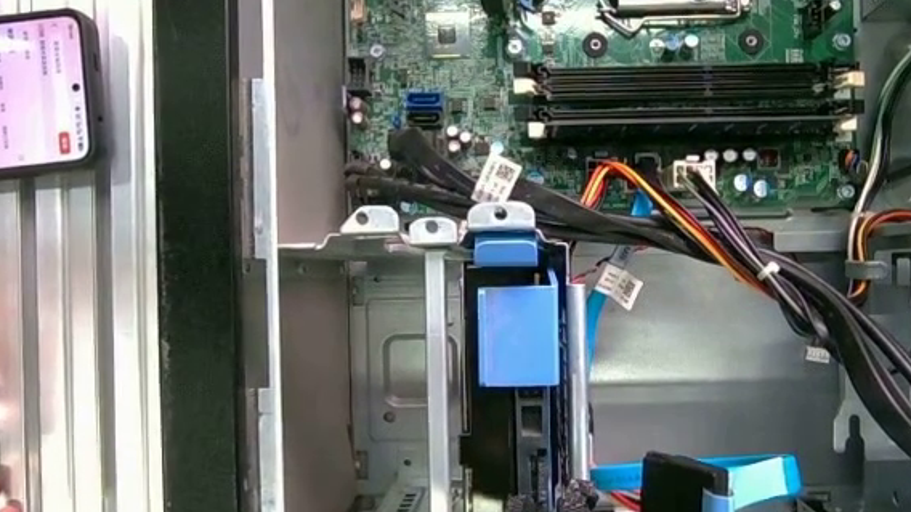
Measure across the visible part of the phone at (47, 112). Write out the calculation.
Actual size ≈ 7.9 cm
Endpoints: (46, 10), (49, 169)
Size in the image = √((49 - 46)² + (169 - 10)²) = 159 px
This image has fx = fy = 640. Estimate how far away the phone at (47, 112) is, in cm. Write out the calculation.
Depth = focal length · actual size / size in the image = 640 · 7.9 / 159 = 31.8 cm
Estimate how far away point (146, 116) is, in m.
0.327
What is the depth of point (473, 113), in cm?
30.5
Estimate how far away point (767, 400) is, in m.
0.322
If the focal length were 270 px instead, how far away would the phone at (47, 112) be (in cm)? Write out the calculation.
Depth = focal length · actual size / size in the image = 270 · 7.9 / 159 = 13.4 cm
